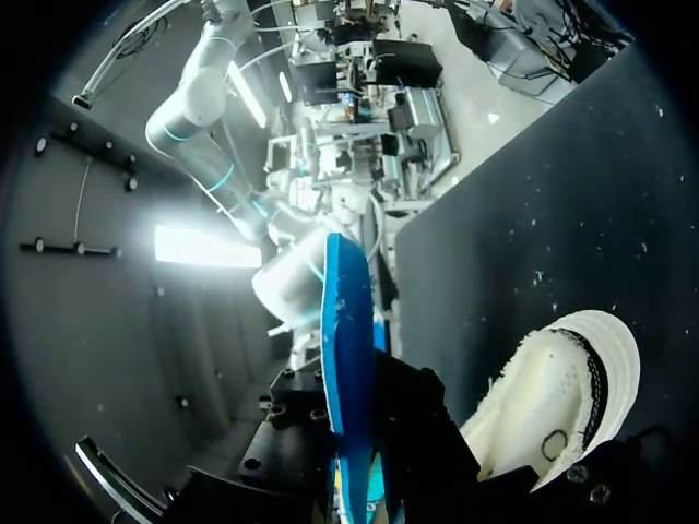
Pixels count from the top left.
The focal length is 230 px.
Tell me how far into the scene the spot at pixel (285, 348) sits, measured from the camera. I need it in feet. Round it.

In this image, the depth of the spot at pixel (285, 348) is roughly 16 feet.

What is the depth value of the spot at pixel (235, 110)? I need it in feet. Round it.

The distance from the camera to the spot at pixel (235, 110) comes out to 10 feet.

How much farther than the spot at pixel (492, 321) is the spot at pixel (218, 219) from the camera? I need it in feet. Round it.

Depth-wise, the spot at pixel (218, 219) exceeds the spot at pixel (492, 321) by 9 feet.

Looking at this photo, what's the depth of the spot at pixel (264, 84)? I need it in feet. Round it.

From the viewpoint of this photo, the spot at pixel (264, 84) is 12 feet away.

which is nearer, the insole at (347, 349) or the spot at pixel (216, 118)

Of the two, the insole at (347, 349) and the spot at pixel (216, 118), the one nearest the camera is the insole at (347, 349).

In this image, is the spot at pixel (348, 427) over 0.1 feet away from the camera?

Yes.

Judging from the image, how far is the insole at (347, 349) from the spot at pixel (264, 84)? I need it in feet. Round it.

The real-world distance between the insole at (347, 349) and the spot at pixel (264, 84) is approximately 18 feet.

